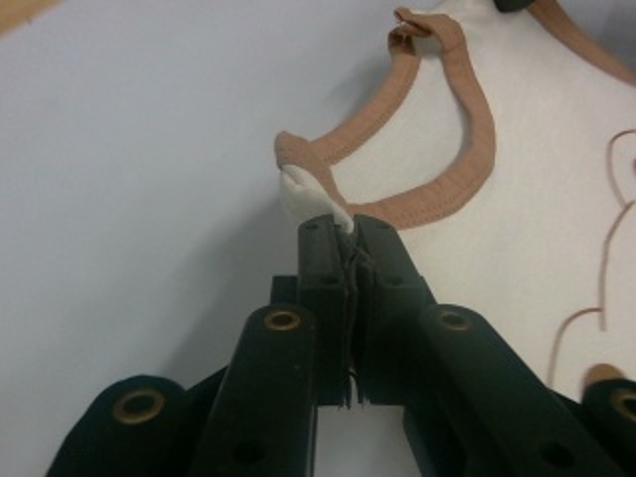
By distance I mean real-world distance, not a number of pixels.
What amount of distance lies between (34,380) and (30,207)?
73 millimetres

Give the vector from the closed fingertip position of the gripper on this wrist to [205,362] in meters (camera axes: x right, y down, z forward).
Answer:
(-0.045, 0.037, 0.036)

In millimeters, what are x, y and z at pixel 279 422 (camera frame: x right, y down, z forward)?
(-5, 23, 53)

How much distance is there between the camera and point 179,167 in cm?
19.0

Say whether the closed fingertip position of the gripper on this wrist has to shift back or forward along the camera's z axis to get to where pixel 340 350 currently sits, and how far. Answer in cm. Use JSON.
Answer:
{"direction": "back", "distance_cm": 3.2}

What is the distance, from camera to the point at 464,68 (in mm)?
197

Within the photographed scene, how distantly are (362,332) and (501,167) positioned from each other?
134 millimetres

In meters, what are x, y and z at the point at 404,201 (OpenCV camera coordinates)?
(0.032, -0.014, 0.162)

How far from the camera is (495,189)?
0.598 feet

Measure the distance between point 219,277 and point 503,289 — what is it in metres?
0.11

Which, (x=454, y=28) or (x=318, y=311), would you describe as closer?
(x=318, y=311)

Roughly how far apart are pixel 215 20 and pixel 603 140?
0.21 metres

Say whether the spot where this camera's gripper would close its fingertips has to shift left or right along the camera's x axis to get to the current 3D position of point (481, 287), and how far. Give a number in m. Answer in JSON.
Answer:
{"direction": "right", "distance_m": 0.057}

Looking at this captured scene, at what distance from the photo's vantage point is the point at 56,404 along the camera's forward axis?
0.14 meters

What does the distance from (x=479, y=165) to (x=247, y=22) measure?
0.16 m

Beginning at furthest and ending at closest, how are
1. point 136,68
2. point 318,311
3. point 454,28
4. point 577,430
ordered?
point 136,68
point 454,28
point 318,311
point 577,430

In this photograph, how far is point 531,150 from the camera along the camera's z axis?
196 millimetres

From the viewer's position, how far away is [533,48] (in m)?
0.22

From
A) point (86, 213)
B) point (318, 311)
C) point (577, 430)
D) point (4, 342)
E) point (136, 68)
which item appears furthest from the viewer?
point (136, 68)

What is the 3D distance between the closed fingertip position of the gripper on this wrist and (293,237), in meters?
0.07

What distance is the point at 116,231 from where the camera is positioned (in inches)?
6.72

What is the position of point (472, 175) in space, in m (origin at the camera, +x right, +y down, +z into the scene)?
(0.062, -0.025, 0.175)

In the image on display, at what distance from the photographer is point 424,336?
2.75 inches

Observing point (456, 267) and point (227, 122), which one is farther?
point (227, 122)

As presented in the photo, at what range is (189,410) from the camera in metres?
0.06

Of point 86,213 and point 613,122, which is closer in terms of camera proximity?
point 86,213

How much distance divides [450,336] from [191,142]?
16.3cm
